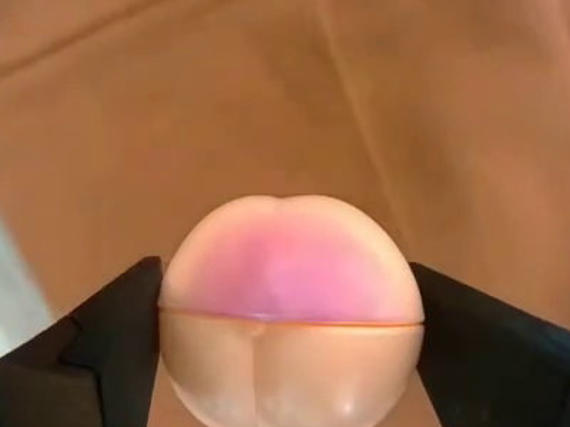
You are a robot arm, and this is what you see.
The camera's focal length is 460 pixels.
(1) Work out how far the spot at pixel (x=110, y=144) is from the camera's viewpoint.
Solution: approximately 5.6 inches
(2) Work out how far the pale reddish apple @ (x=285, y=316) is from the camera's viewpoint.
Solution: approximately 3.1 inches
(3) Work out how far the spot at pixel (x=289, y=121) is from the camera's viewpoint.
Solution: approximately 5.7 inches
(4) Work out how far the spot at pixel (x=384, y=376) is from the camera's viewpoint.
Solution: approximately 3.3 inches
(5) Work out how far the spot at pixel (x=60, y=167) is from the camera's viewpoint.
Solution: approximately 5.6 inches
(6) Work out how far the spot at pixel (x=40, y=349) is from the camera's viewpoint.
Solution: approximately 2.4 inches
(7) please estimate depth for the spot at pixel (x=34, y=182)
Solution: approximately 5.6 inches
